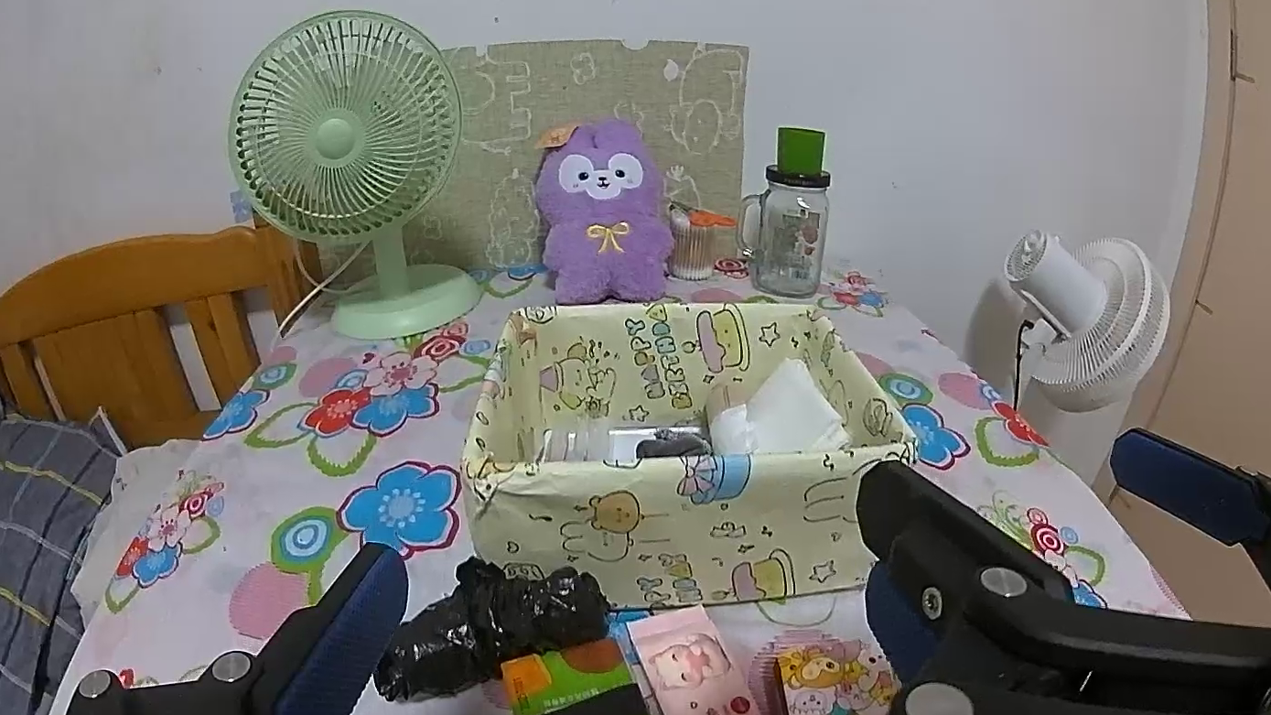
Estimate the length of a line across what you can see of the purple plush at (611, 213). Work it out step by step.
True size ≈ 12.6 cm
Endpoints: (546, 221), (660, 207)
Apparent size = √((660 - 546)² + (221 - 207)²) = 115 px
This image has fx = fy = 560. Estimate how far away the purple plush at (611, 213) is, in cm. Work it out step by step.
Depth = focal length · true size / apparent size = 560 · 12.6 / 115 = 61.4 cm
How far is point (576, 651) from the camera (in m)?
0.224
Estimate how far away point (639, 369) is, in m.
0.359
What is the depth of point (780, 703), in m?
0.206
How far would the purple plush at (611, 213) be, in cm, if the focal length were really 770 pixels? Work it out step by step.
Depth = focal length · true size / apparent size = 770 · 12.6 / 115 = 84.4 cm
